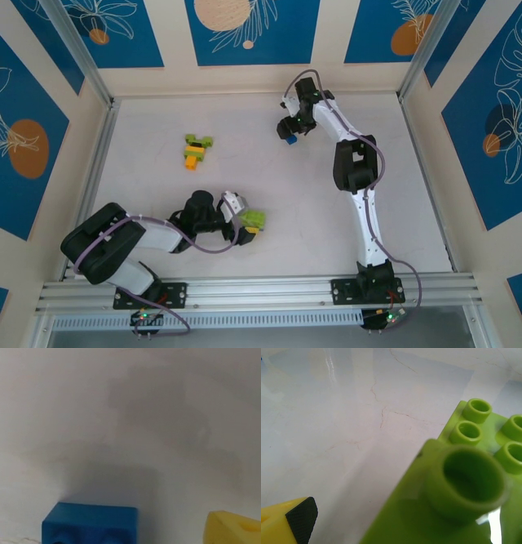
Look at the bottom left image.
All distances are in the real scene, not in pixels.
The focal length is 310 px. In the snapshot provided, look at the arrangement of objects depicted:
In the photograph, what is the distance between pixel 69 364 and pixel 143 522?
0.064 metres

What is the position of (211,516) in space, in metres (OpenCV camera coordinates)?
(0.023, 0.020, 0.096)

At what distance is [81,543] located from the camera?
10.2 centimetres

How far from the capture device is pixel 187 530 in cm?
11.8

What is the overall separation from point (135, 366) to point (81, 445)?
35mm

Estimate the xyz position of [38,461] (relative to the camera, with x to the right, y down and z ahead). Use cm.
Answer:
(-3.5, 0.6, 11.6)

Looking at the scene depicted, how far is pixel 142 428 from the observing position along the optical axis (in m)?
0.112

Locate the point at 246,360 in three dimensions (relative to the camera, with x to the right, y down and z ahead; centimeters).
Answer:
(3.9, -2.9, 10.6)

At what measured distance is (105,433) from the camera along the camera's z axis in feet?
0.370

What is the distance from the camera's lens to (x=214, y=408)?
10.9cm

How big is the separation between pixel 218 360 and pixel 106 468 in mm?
54

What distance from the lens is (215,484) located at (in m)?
0.114

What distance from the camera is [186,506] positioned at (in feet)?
0.381

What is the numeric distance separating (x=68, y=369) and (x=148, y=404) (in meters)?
0.032

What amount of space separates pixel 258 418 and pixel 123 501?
5.6cm

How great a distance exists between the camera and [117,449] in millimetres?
114

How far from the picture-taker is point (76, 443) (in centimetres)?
11.4

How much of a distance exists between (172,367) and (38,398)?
50 mm
